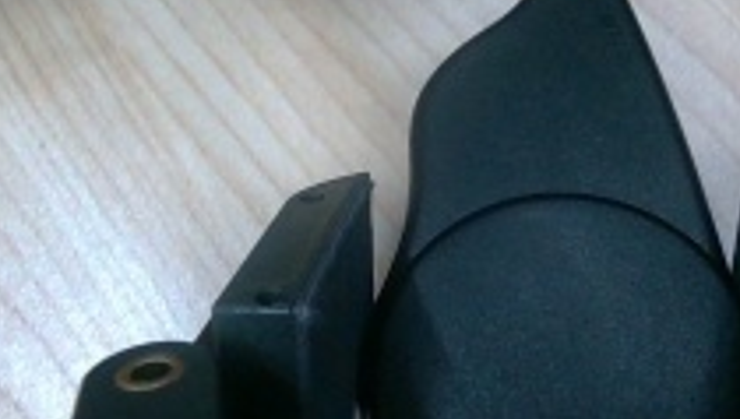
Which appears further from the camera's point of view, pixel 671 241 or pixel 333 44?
pixel 333 44

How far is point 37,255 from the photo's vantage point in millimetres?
121

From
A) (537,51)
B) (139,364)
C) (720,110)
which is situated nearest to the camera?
(139,364)

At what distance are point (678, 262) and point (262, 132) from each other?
0.225ft

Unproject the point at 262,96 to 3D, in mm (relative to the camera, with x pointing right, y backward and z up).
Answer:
(-17, -126, 18)

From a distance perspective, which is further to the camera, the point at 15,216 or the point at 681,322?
the point at 15,216

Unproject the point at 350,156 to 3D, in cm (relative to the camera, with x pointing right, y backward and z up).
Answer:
(-0.3, -12.0, 0.8)

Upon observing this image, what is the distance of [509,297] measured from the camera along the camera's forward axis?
0.082 metres

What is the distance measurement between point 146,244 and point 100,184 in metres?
0.013

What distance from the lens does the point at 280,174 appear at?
12.1 centimetres

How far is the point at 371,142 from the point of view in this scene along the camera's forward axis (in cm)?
12.1

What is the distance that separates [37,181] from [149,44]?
0.091 feet

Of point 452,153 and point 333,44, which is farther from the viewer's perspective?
point 333,44

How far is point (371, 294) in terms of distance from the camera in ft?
0.308

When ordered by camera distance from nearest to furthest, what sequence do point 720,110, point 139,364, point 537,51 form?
point 139,364, point 537,51, point 720,110

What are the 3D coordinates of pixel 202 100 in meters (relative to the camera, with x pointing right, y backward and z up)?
(-0.026, -0.127, 0.017)

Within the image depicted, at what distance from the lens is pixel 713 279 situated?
0.079 m

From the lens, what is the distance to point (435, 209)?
8.8cm

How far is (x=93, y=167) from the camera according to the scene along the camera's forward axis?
125 millimetres

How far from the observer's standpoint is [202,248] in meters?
0.118

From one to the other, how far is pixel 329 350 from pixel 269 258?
0.42 inches

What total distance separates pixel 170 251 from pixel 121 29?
1.58 inches
